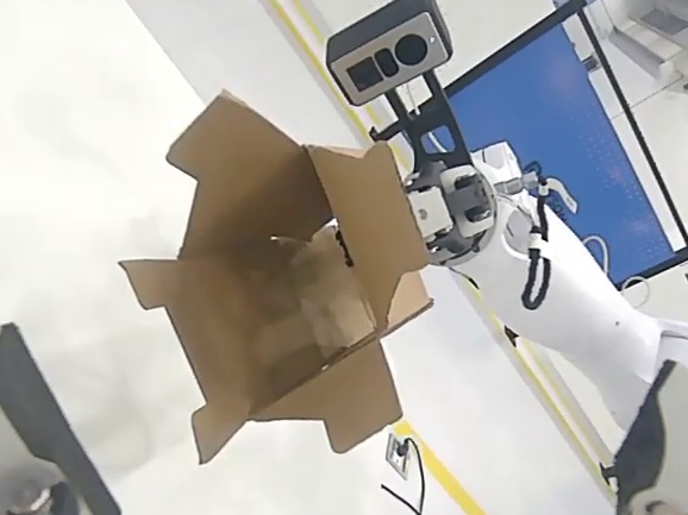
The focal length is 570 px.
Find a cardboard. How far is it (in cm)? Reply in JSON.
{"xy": [302, 257], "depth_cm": 33.4}
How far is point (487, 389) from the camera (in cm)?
289.2
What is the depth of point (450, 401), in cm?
246.7
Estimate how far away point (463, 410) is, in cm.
252.6
